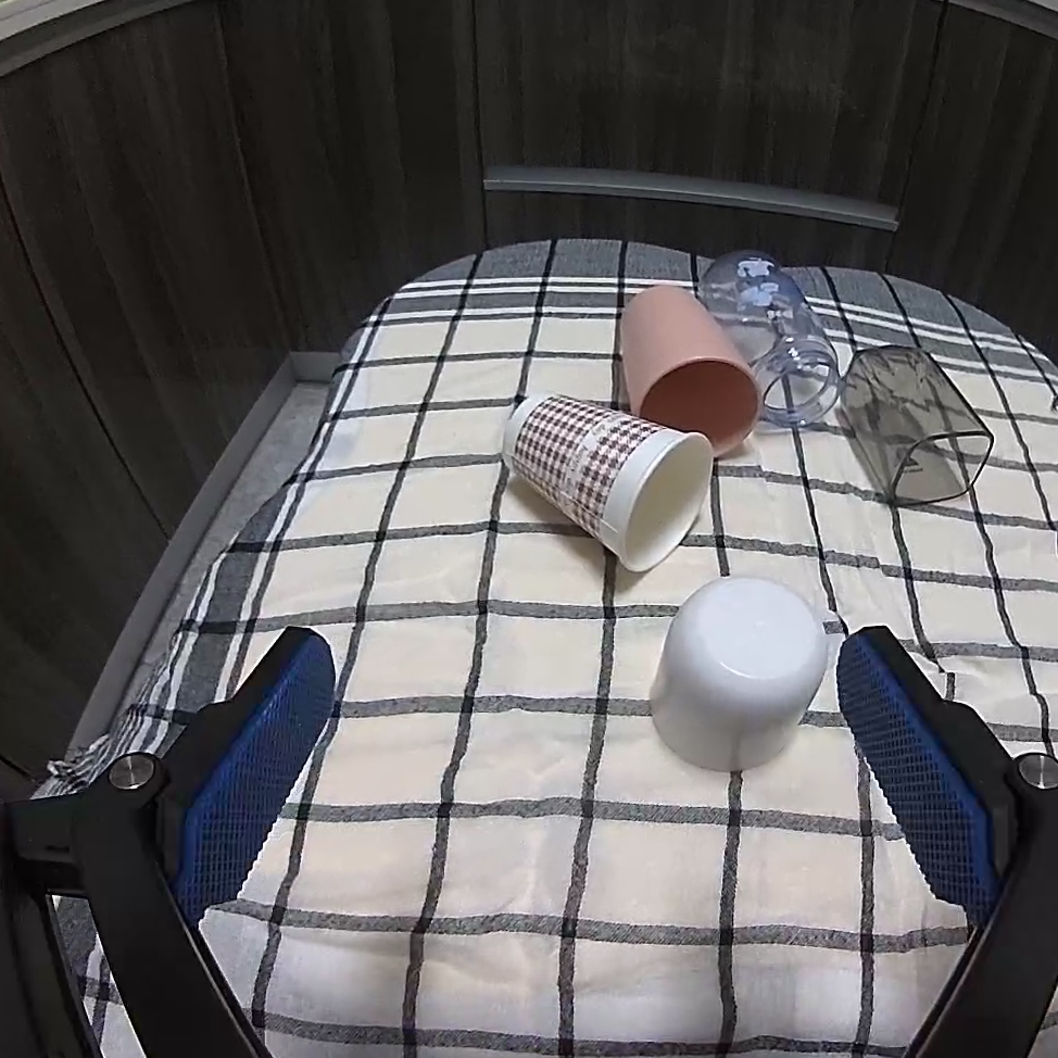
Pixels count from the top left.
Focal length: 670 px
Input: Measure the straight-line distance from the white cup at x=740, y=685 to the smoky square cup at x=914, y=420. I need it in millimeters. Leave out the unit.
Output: 208
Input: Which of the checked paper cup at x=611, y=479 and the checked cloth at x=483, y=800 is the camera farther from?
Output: checked paper cup
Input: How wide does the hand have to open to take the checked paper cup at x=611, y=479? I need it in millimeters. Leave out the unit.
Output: 61
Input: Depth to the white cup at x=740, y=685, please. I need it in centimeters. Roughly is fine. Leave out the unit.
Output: 23
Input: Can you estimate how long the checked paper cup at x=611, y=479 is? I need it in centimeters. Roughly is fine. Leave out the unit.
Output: 11
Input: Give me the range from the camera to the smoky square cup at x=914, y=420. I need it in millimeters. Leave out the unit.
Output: 350
